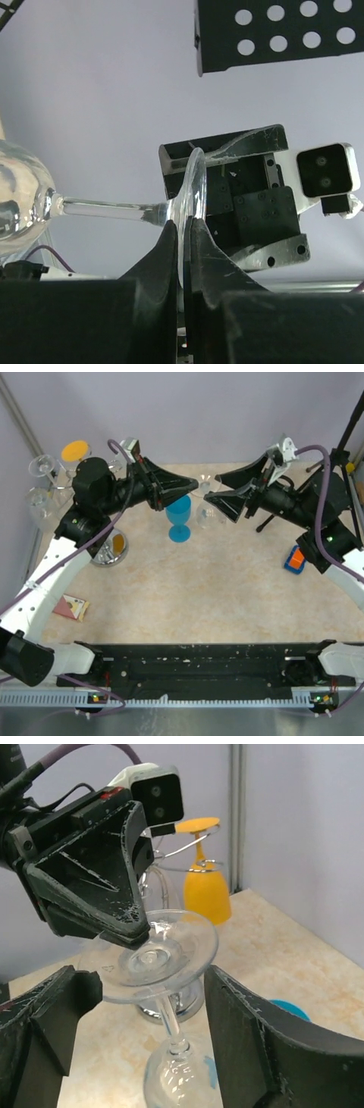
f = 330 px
Between pixel 56,851 and pixel 314,909, how much farther out is the latter? In inches, please.

23.1

Is pixel 73,871 or is pixel 244,901 the farther one from the camera?

pixel 244,901

what depth is pixel 27,829 at
In inches, please.

7.4

I want to know how far pixel 12,840 is from the camera. In inches, please.

7.5

